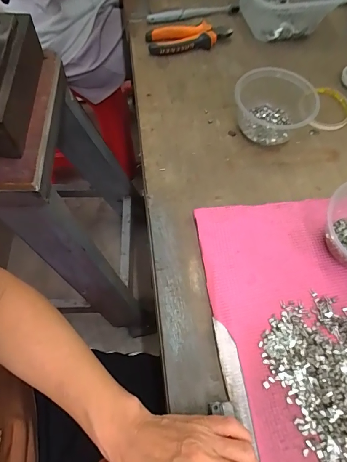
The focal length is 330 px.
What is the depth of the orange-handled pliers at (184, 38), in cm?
58.8
